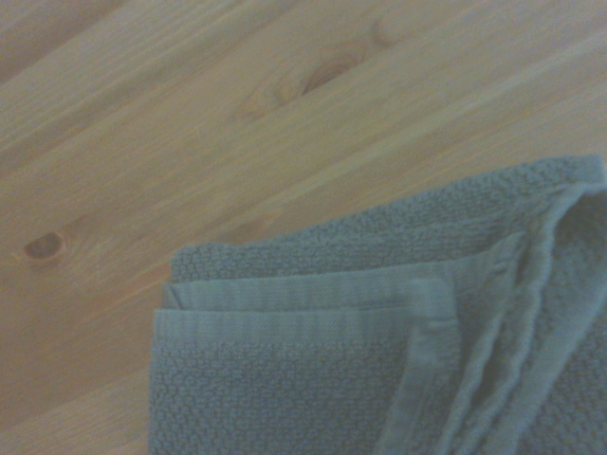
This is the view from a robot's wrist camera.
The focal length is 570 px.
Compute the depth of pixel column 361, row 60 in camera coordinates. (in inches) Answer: 11.4 inches
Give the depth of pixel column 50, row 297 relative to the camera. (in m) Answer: 0.325 meters
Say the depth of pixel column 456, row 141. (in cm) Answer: 26.8 centimeters
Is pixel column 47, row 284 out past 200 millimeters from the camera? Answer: Yes
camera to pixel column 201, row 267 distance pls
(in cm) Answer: 28.9 centimeters
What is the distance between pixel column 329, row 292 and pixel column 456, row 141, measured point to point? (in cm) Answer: 9.2 centimeters
